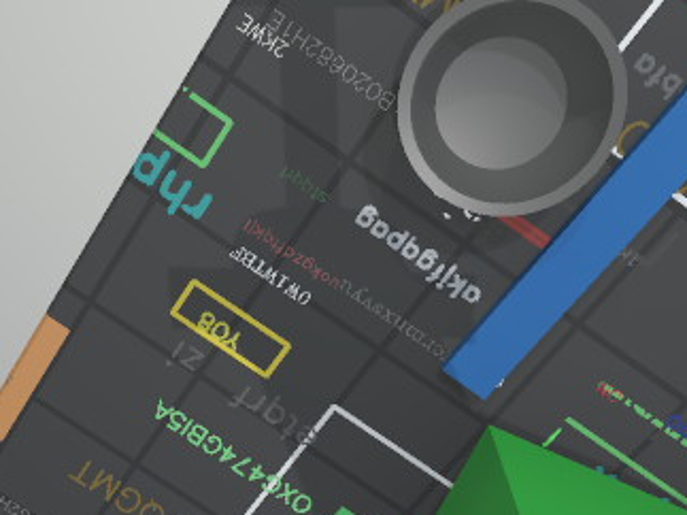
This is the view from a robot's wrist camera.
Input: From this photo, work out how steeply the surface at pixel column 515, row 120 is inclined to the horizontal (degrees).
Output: 0 deg
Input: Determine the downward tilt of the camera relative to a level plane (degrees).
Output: 75 deg
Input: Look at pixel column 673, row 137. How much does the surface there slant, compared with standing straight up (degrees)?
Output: 90 deg
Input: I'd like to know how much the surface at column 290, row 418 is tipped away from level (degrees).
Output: 0 deg
